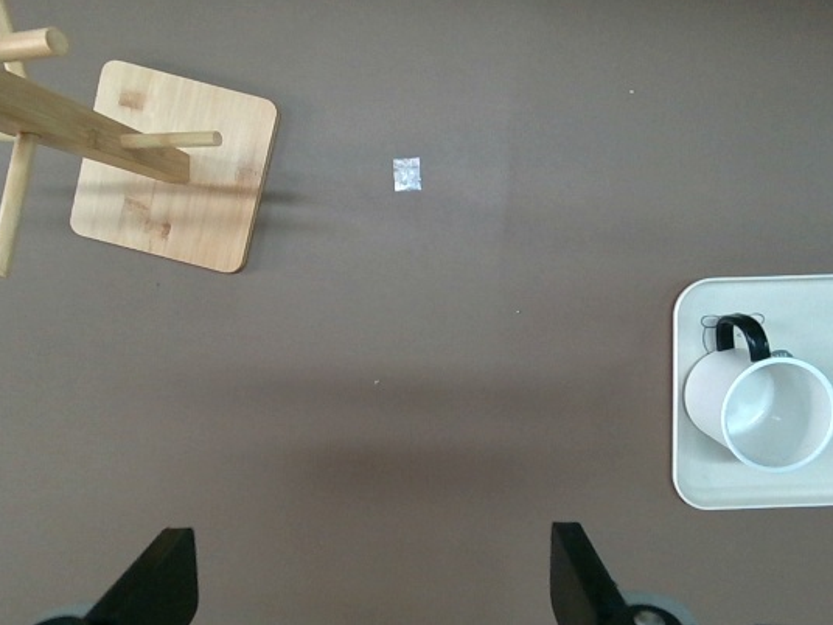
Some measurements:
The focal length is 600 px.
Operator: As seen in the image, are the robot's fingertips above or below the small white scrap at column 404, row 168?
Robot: below
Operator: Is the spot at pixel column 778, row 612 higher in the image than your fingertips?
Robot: no
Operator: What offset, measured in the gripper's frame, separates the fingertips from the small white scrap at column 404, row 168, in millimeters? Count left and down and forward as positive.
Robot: +0, -158, +399
